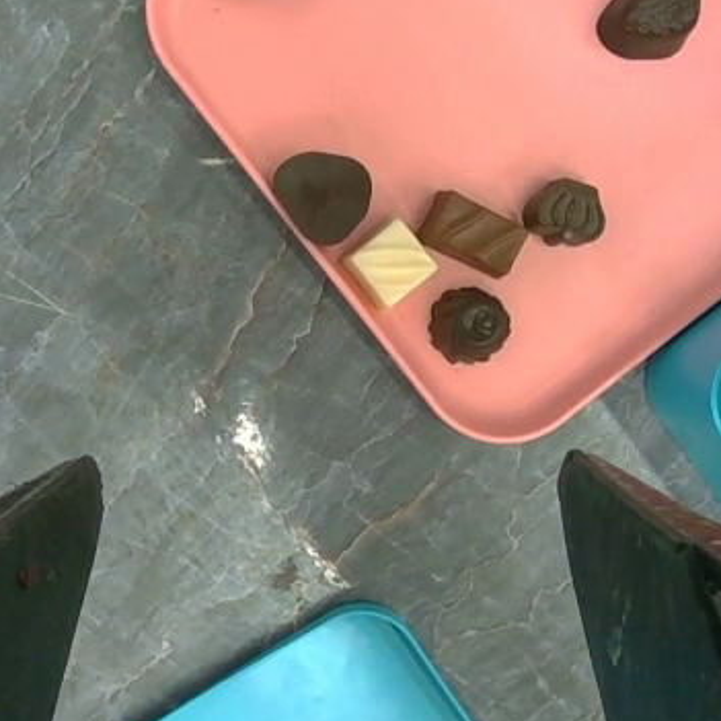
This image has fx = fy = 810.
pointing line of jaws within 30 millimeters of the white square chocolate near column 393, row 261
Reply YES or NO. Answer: NO.
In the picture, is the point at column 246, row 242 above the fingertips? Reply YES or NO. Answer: YES.
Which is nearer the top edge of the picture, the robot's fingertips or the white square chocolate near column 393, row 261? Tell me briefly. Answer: The white square chocolate near column 393, row 261 is nearer the top of the picture than the robot's fingertips.
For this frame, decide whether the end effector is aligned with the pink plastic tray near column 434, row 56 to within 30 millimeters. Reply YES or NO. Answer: NO.
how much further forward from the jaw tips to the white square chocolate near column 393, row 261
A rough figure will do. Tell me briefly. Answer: 130 millimeters along the approach axis.
